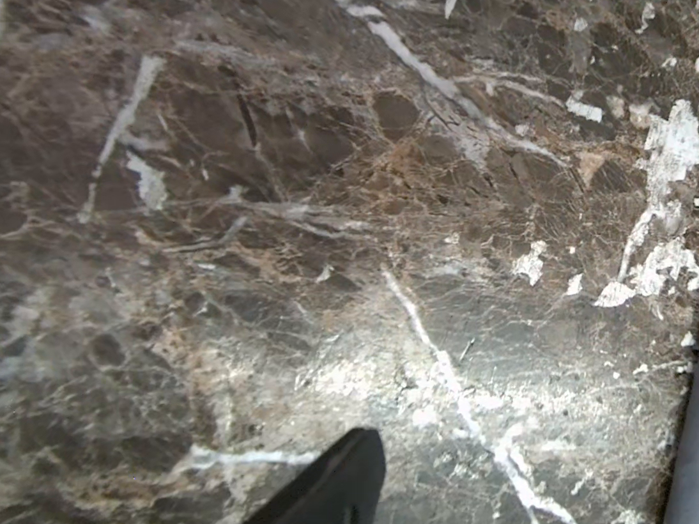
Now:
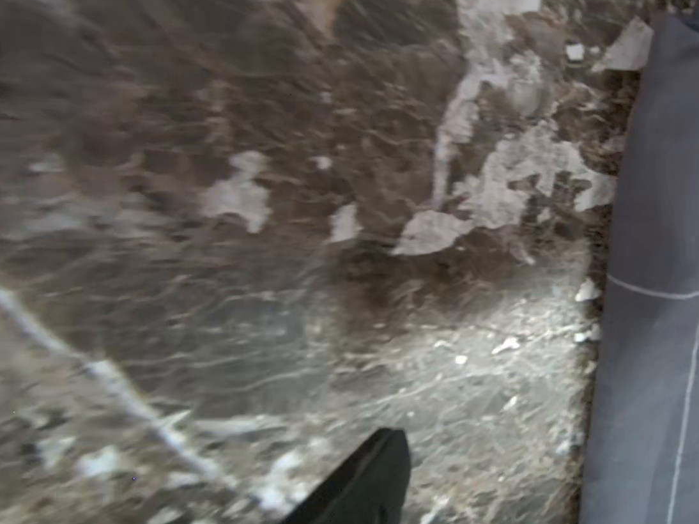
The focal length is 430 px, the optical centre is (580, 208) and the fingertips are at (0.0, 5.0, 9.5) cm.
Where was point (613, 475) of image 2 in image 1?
out of view
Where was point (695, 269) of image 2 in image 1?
out of view
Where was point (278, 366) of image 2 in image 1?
[524, 366]
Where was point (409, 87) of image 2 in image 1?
[618, 214]
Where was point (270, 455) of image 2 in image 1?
[506, 424]
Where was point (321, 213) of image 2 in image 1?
[564, 277]
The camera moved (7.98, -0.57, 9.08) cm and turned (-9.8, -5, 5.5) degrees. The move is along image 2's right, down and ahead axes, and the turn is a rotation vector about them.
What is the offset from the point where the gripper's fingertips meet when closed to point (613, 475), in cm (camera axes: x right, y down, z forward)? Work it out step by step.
Same point in image 1: out of view, so can't triangulate
Estimated depth ≈ 13.9 cm
Right of the camera ≈ 1.1 cm
Down from the camera ≈ 8.1 cm
Offset = (right, down, depth) - fingertips = (1.1, 8.1, 13.9) - (0.0, 5.0, 9.5) = (1.1, 3.1, 4.4) cm
Between the fingers? no
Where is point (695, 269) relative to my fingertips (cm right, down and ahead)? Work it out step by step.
Same point in image 1: out of view, so can't triangulate
Estimated depth ≈ 12.6 cm
Right of the camera = (x - centre x) * depth / focal length = (695 - 580) * 12.6 / 430 = 3.4 cm
Down from the camera = (y - centre y) * depth / focal length = (269 - 208) * 12.6 / 430 = 1.8 cm
Offset = (right, down, depth) - fingertips = (3.4, 1.8, 12.6) - (0.0, 5.0, 9.5) = (3.4, -3.2, 3.1) cm
Between the fingers? no
